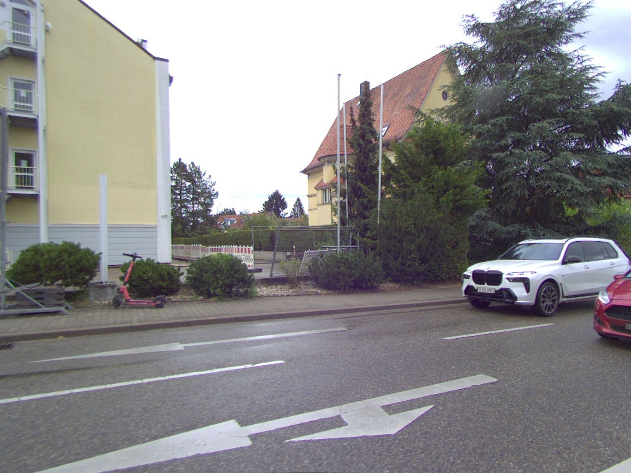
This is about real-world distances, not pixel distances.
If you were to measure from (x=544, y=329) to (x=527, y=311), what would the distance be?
2.18m

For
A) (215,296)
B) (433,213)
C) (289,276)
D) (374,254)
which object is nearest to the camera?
(215,296)

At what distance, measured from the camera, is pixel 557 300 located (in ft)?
29.9

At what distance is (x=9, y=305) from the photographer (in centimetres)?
800

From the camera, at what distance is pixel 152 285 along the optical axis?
9533 millimetres

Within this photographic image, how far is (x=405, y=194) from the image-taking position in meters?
14.4

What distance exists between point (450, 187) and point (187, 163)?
55785 mm

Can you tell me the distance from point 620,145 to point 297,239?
56.5 feet

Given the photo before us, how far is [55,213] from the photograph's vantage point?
61.2ft

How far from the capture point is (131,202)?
20.4 meters

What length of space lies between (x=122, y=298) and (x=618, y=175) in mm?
22557

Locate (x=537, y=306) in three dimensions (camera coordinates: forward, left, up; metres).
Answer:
(9.83, -5.59, -1.69)

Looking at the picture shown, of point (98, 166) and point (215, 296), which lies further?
point (98, 166)

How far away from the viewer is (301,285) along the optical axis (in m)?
12.6

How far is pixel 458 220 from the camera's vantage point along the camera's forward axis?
1415 centimetres

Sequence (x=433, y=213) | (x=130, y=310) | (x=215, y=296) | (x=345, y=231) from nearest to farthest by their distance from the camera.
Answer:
(x=130, y=310) < (x=215, y=296) < (x=433, y=213) < (x=345, y=231)

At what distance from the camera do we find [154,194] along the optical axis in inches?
827

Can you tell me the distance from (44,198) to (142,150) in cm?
510

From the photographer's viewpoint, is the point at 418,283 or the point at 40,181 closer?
the point at 418,283

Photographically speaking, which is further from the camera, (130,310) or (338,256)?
(338,256)

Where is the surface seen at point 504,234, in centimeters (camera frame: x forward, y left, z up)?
(1962, -947, 11)

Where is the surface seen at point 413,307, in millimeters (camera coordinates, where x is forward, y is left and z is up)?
(9979, -2527, -1748)

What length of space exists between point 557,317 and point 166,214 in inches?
741
